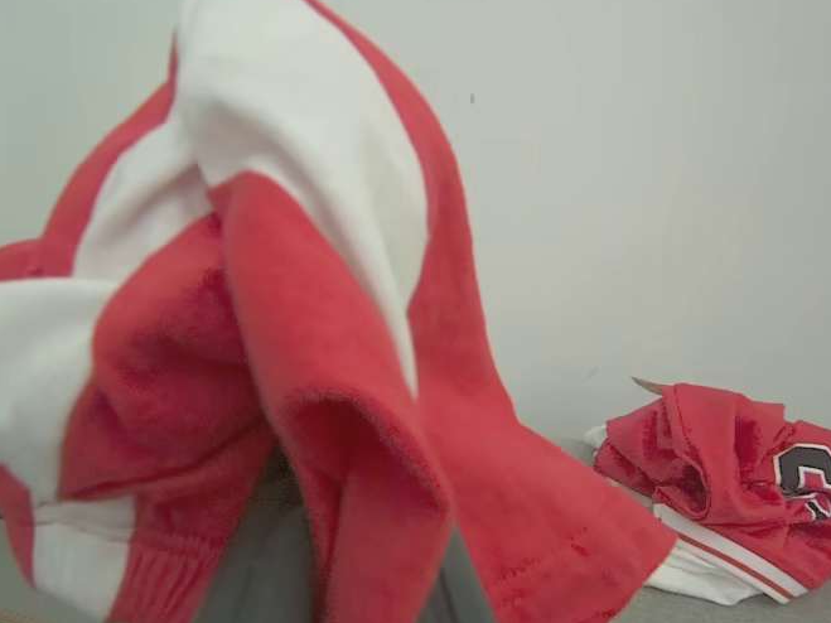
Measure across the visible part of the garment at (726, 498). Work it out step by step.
True size ≈ 12.3 cm
Endpoints: (725, 603), (728, 391)
Size in the image = √((728 − 725)² + (603 − 391)²) = 212 px
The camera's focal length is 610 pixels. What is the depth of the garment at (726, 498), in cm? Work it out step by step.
Distance from the camera = focal length × true size ÷ size in the image = 610 × 12.3 ÷ 212 = 35.4 cm
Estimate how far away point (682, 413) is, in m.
0.375
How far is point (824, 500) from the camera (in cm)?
36.5
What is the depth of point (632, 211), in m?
0.574
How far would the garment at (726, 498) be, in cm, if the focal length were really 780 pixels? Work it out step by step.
Distance from the camera = focal length × true size ÷ size in the image = 780 × 12.3 ÷ 212 = 45.3 cm
